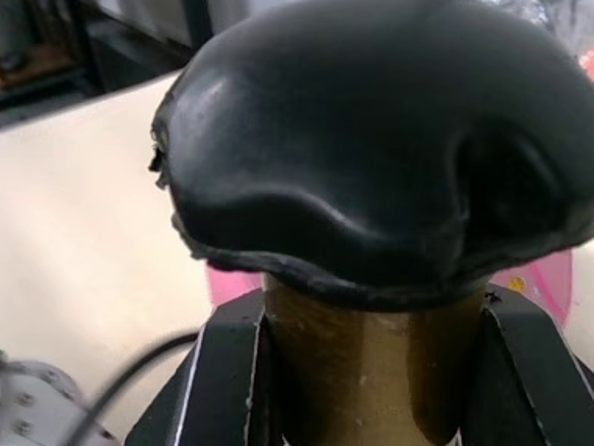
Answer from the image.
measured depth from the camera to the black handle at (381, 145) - 5.8 centimetres.
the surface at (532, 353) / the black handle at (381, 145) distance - 3.1 centimetres.
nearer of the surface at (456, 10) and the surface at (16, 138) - The surface at (456, 10).
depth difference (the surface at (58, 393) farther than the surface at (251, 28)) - 18.4 centimetres.
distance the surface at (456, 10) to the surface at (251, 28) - 2.3 centimetres.
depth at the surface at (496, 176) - 5.9 centimetres.
